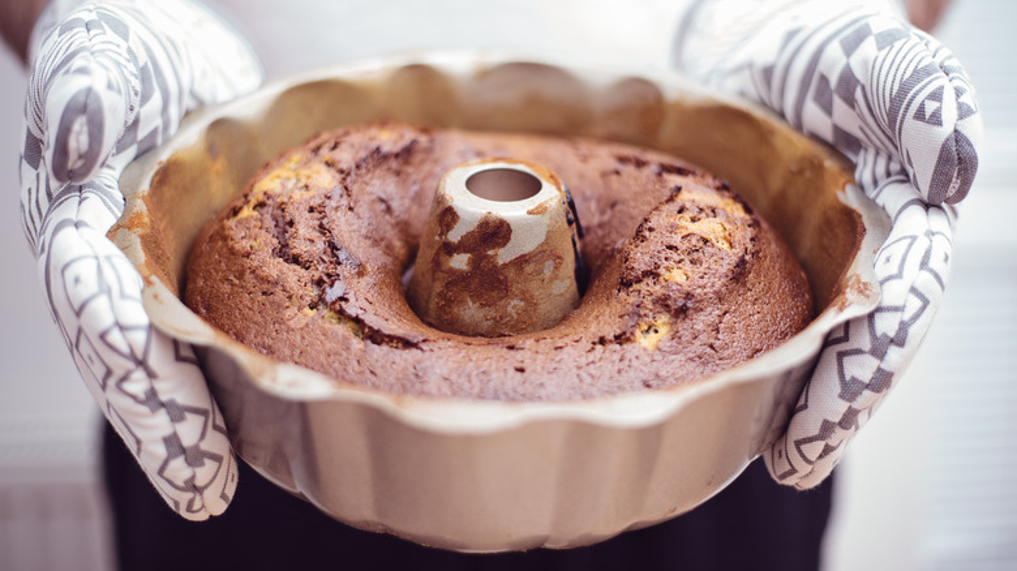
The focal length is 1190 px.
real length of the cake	217 millimeters
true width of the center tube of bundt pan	60 millimeters
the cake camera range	448 millimeters
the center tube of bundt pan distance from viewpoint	418 millimeters
